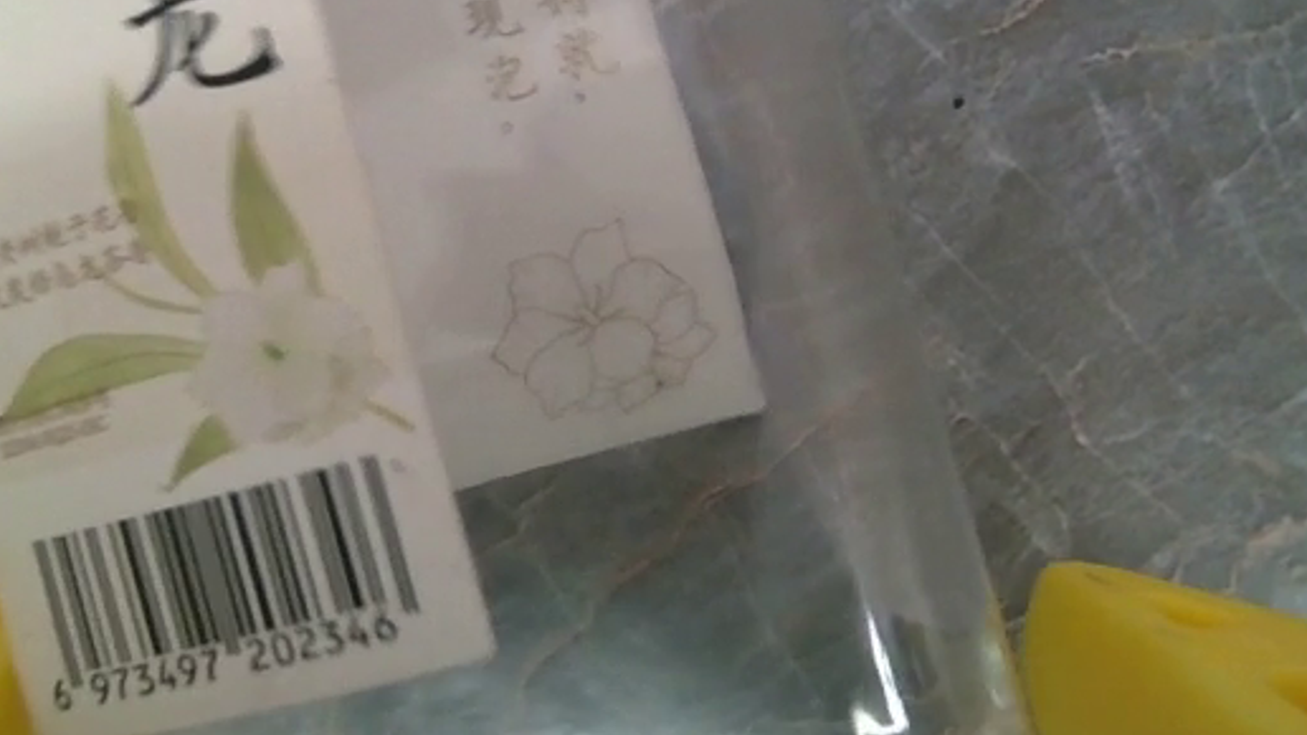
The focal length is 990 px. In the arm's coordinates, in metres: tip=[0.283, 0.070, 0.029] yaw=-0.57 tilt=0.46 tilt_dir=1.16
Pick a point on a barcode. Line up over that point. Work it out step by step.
Barcode: at (284, 553)
Going straight down, the gripper lands at: (605, 550)
Error right in the image ≈ -0.016 m
Error up in the image ≈ 0.014 m
Image right, in the arm's axes = (cos(yaw), sin(yaw)) = (cos(-0.57), sin(-0.57)) = (0.842, -0.540)
Image up, in the arm's axes = (-sin(yaw), cos(yaw)) = (0.540, 0.842)
Move = error right × image right + error up × image up = -0.016 × (0.842, -0.540) + 0.014 × (0.540, 0.842) = (-0.006, 0.020) m
Goal = tip + move = (0.283, 0.070) + (-0.006, 0.020) = (0.277, 0.090) m
Length of the move = √((-0.006)² + 0.020²) = 0.021 m
Lined up already (within 0.02 m)? 0.021 ≥ 0.02, so no
